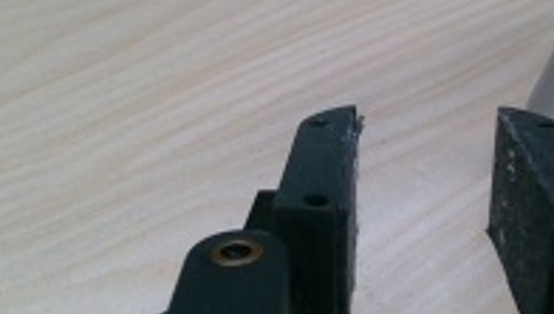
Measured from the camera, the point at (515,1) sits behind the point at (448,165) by six centimetres.
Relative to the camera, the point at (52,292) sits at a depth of eighteen centimetres.
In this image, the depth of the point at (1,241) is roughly nineteen centimetres.
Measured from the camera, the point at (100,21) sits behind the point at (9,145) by four centimetres.
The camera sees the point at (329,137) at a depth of ten centimetres.
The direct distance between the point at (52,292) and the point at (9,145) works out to six centimetres.
